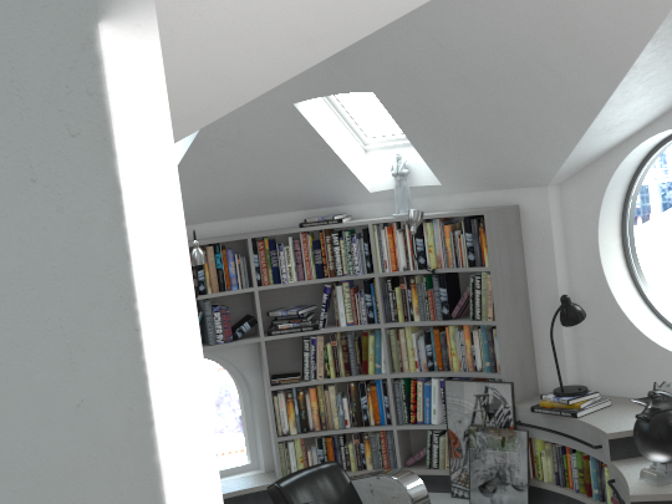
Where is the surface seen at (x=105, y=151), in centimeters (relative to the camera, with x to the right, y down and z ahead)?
(-53, -23, 256)

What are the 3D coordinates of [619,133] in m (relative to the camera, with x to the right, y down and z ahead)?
(1.78, -0.74, 6.92)

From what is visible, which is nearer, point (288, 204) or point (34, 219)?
point (34, 219)

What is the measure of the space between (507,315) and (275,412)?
1924 millimetres

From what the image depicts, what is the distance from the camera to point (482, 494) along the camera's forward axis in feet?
25.3

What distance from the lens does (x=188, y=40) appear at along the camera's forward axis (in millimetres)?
3622

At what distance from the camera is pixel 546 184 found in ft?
24.7

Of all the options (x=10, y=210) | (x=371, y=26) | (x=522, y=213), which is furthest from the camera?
(x=522, y=213)

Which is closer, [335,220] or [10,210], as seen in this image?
[10,210]

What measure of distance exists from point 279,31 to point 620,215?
4343mm

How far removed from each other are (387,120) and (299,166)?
14105 mm

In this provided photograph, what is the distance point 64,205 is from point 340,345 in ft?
19.3

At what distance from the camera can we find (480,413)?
25.4ft

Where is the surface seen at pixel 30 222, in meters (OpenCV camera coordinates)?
(-0.67, -0.07, 2.44)

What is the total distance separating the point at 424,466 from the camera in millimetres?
8241

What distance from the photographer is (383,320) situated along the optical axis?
320 inches

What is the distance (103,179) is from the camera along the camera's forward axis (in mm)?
2558

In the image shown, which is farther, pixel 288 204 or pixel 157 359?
pixel 288 204

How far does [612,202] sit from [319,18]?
4.13 m

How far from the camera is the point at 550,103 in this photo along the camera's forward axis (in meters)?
6.39

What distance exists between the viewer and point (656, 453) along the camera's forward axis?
604cm

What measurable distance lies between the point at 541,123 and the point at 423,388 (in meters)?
2.36

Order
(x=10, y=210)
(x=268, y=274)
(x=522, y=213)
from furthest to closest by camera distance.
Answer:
(x=268, y=274) > (x=522, y=213) > (x=10, y=210)
